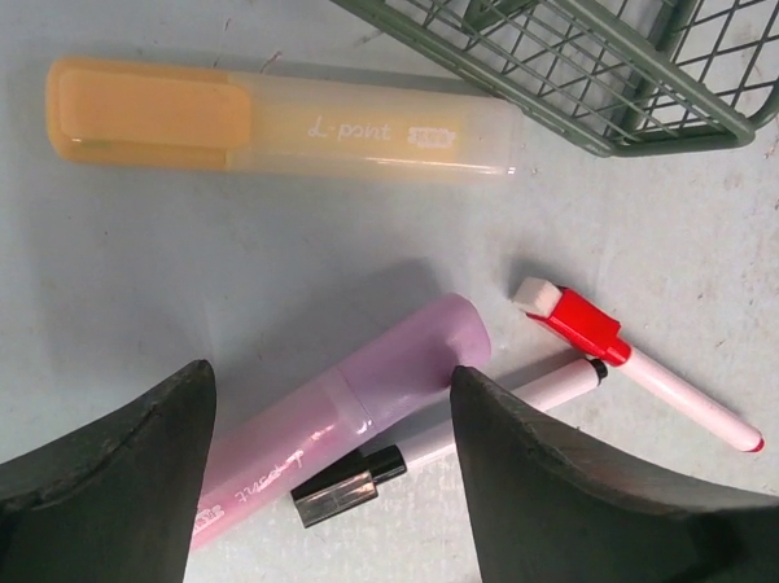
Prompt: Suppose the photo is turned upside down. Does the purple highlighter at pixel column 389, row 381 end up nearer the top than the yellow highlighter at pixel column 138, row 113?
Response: yes

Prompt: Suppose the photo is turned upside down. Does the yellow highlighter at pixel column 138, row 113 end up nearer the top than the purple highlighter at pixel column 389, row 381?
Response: no

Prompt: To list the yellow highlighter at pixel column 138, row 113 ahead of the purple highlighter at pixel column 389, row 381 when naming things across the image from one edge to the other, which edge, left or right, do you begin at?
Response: left

